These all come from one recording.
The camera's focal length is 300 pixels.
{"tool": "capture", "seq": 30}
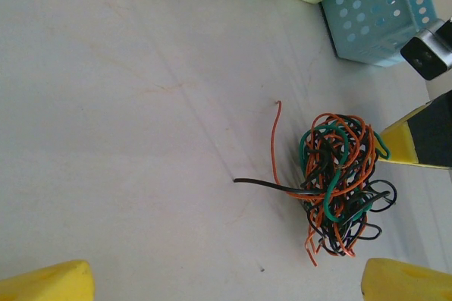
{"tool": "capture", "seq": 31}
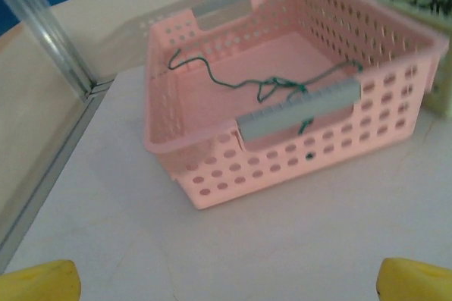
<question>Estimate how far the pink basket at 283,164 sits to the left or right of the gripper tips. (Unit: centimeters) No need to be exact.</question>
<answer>right 4 cm</answer>
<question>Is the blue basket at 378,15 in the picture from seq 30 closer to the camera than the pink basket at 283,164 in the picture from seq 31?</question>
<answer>no</answer>
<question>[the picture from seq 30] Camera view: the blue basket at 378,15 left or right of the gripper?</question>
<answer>right</answer>
